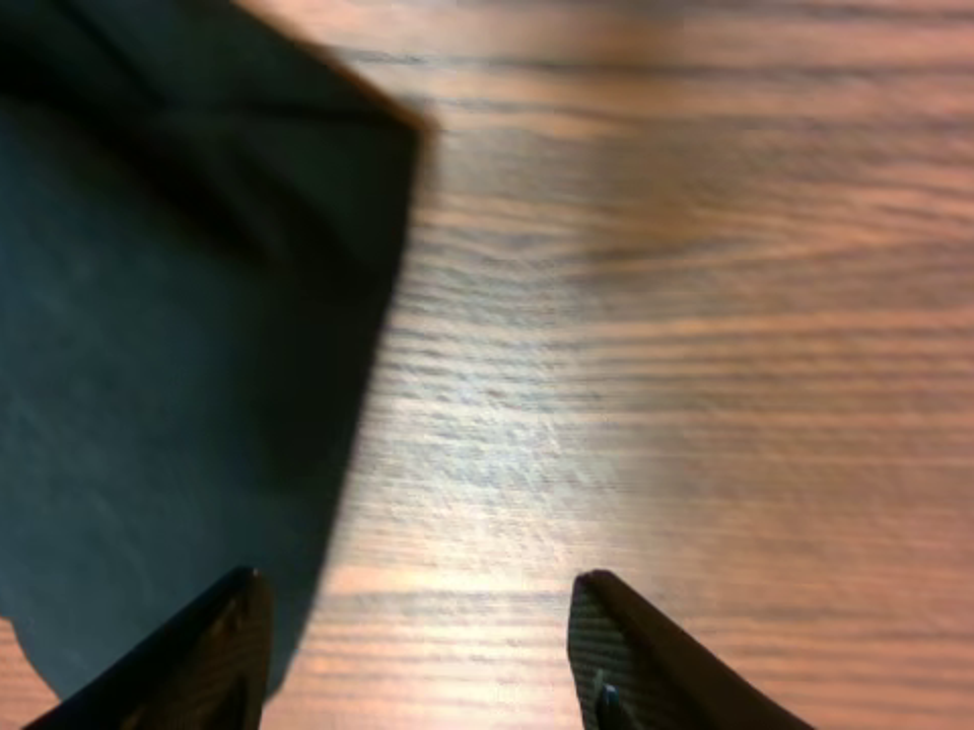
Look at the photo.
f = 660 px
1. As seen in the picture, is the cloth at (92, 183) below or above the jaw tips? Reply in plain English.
In the picture, the cloth at (92, 183) is above the jaw tips.
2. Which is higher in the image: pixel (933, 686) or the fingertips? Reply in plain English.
In the image, the fingertips appear higher than pixel (933, 686).
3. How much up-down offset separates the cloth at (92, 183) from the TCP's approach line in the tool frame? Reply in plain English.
Around 4.9 cm up, I think.
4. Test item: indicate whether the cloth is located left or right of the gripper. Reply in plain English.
The cloth? left.
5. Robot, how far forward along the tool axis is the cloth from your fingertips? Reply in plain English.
About 6.2 cm along the axis.
